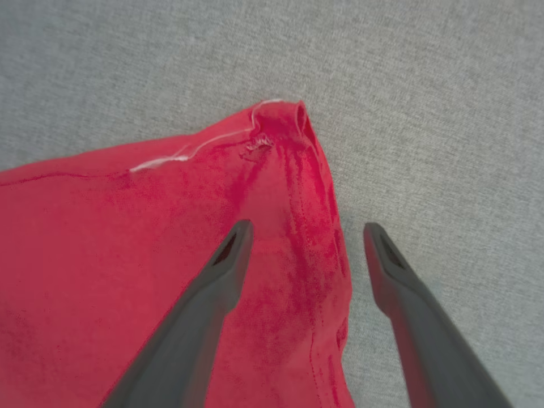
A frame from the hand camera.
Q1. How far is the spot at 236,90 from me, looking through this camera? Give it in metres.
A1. 0.123

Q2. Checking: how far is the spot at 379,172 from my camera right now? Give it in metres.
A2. 0.126

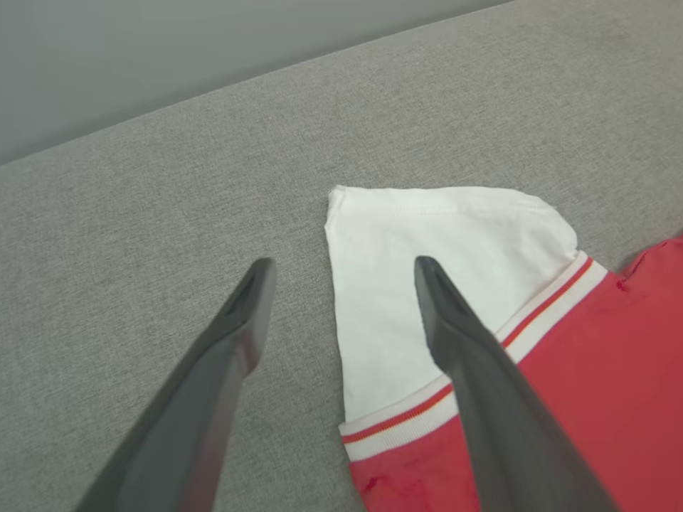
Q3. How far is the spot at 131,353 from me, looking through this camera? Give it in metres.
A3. 0.161

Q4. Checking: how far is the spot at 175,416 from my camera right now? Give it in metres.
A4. 0.062

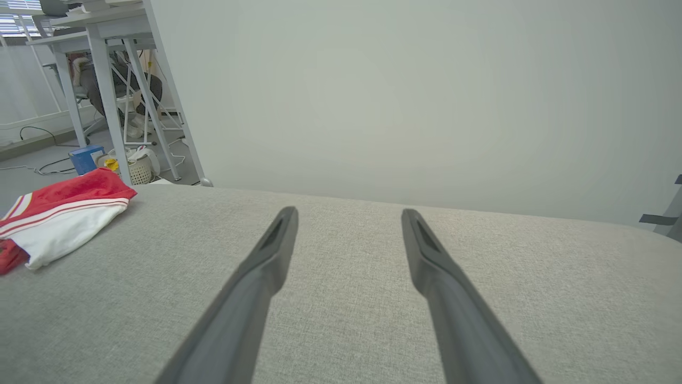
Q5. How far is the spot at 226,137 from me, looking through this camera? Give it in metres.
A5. 0.702

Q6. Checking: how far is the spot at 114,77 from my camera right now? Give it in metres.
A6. 1.819

